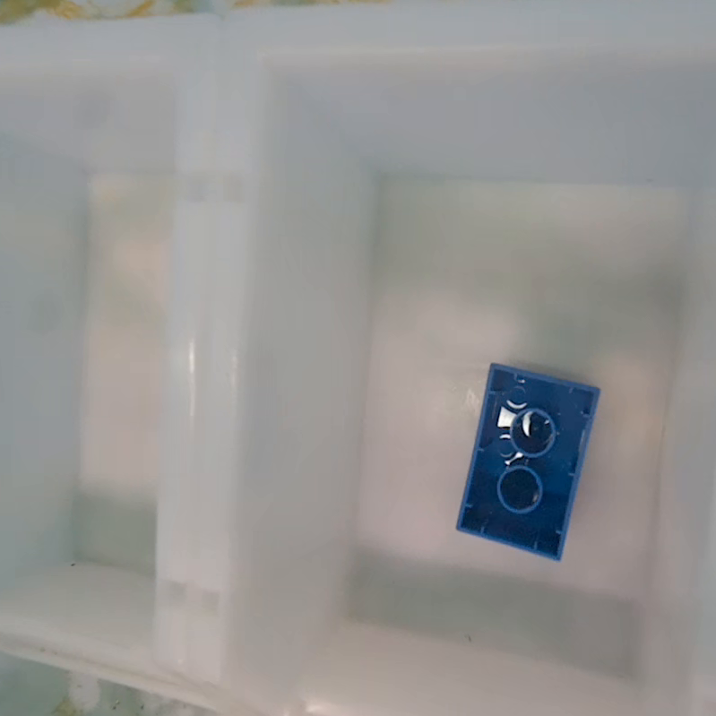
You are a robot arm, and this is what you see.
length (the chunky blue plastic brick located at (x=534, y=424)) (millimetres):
47
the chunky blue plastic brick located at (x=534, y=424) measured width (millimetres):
30
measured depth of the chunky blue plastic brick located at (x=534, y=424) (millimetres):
172
